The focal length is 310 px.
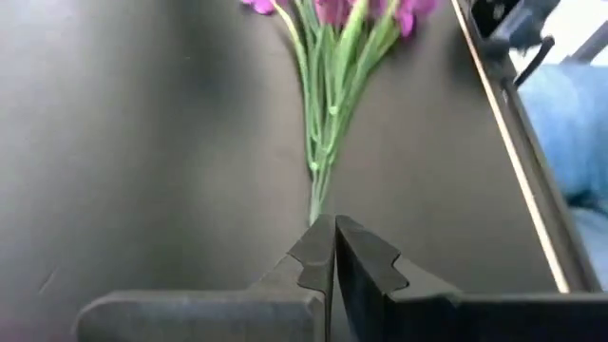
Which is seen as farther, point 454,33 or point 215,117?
point 454,33

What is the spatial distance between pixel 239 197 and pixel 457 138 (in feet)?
0.48

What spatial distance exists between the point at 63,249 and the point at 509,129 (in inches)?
10.75

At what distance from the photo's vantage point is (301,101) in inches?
8.17

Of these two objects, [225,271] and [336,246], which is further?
[225,271]

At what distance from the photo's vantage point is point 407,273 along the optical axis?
2.55 inches

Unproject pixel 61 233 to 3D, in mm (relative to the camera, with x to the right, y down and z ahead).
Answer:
(-126, 30, 156)

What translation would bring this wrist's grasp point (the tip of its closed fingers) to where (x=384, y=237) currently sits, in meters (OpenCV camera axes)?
(0.033, 0.017, 0.062)

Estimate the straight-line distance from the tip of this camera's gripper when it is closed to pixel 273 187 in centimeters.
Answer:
7.6

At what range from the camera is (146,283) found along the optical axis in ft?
0.49

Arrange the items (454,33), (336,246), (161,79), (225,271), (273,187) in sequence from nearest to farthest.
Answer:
1. (336,246)
2. (225,271)
3. (273,187)
4. (161,79)
5. (454,33)

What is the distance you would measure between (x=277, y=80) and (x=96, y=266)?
153mm

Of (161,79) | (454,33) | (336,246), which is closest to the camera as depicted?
(336,246)

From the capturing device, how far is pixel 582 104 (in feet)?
1.35

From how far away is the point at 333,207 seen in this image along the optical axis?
0.578 ft

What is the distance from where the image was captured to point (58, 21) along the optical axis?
0.714 ft

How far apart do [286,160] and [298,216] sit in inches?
1.42

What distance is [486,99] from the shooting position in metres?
0.22

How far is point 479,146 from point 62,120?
0.26 meters

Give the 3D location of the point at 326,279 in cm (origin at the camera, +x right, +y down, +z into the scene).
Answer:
(0.4, 2.1, 6.2)

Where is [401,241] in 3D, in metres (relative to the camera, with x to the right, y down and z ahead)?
(0.053, 0.038, 0.171)

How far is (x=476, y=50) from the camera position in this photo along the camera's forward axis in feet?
0.77

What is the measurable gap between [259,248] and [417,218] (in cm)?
9.1

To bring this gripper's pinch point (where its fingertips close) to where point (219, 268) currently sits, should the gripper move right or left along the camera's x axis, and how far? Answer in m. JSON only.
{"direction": "left", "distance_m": 0.054}

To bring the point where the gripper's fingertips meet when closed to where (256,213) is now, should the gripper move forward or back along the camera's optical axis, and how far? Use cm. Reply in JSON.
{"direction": "forward", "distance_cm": 6.1}

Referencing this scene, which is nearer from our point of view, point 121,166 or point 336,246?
point 336,246

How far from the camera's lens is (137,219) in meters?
0.16
